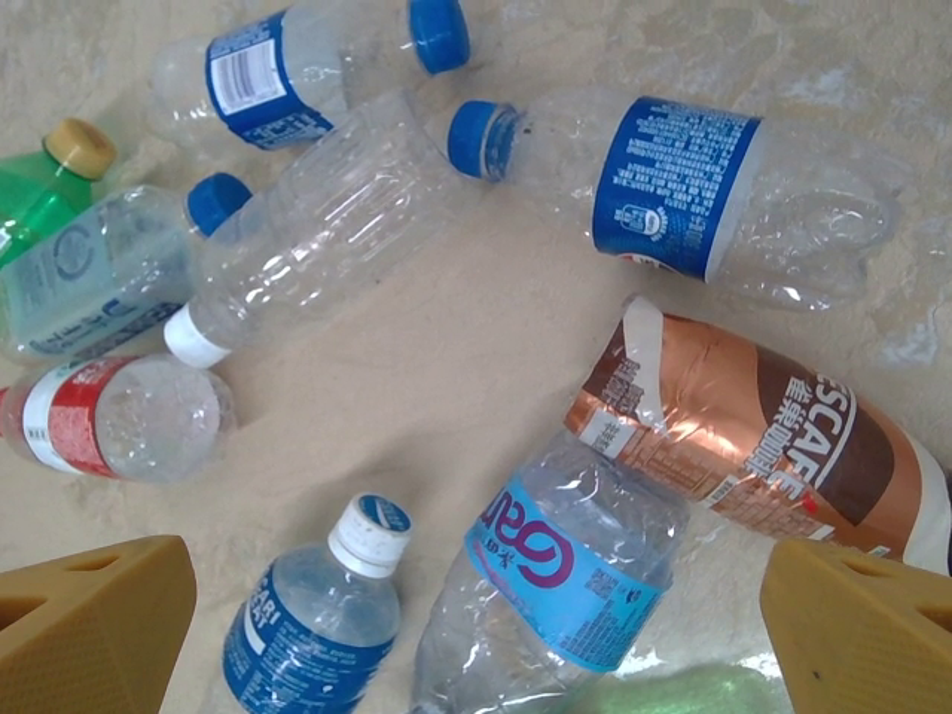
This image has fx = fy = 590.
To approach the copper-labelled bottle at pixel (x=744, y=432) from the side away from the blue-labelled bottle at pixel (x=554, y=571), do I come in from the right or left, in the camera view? Right.
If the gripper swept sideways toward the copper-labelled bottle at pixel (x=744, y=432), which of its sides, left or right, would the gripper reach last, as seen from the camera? Right.
